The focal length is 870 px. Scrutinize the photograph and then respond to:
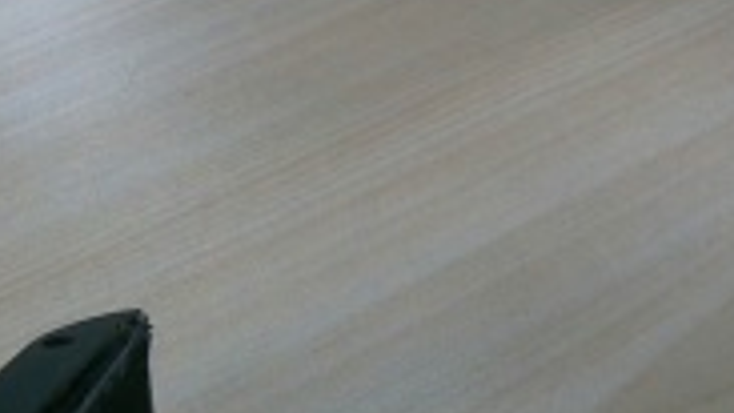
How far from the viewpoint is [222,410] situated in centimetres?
15.1

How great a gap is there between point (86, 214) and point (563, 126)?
0.103 metres

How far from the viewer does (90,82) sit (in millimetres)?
214

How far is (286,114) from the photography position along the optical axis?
0.200 meters

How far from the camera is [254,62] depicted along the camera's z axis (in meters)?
0.213

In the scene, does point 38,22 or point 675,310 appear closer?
point 675,310

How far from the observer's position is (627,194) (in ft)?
0.575

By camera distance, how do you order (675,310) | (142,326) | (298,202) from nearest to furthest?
(142,326) < (675,310) < (298,202)

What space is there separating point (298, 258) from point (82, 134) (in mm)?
65

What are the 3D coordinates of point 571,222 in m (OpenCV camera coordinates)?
(0.041, 0.003, 0.172)

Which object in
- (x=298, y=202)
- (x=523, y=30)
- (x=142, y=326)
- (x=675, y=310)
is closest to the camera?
(x=142, y=326)

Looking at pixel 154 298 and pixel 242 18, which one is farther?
pixel 242 18

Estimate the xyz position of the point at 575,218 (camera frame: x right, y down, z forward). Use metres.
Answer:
(0.042, 0.003, 0.172)

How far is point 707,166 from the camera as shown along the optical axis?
178 mm

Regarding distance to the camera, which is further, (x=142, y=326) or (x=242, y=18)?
(x=242, y=18)

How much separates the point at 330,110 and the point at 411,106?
1.8 cm

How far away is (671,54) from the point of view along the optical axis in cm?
20.2

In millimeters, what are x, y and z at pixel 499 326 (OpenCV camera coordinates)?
(24, 22, 157)

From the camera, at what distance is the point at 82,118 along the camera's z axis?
0.677 feet

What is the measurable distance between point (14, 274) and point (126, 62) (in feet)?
0.211

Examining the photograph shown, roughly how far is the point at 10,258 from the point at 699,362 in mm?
136

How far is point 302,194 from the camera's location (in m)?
0.184

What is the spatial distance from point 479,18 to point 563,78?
0.029 m
